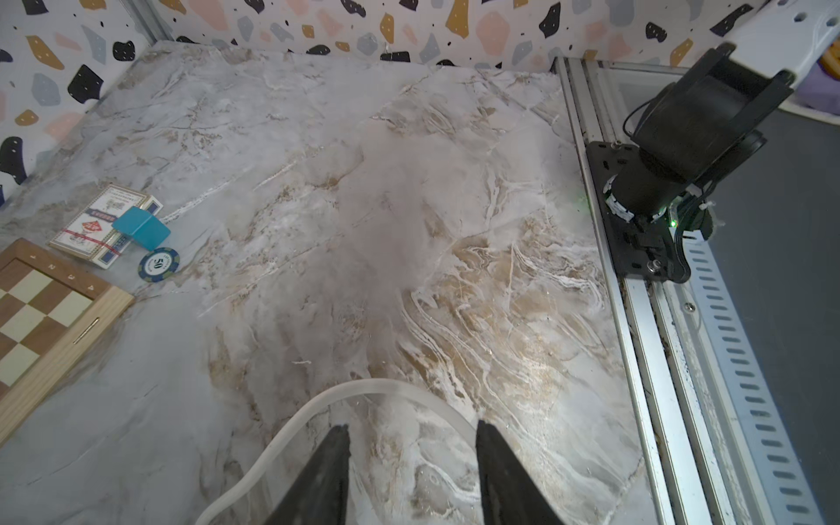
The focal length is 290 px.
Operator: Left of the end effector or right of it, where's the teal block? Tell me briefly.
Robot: I'm going with left.
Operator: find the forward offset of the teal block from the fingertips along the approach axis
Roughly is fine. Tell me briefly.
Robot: 9 in.
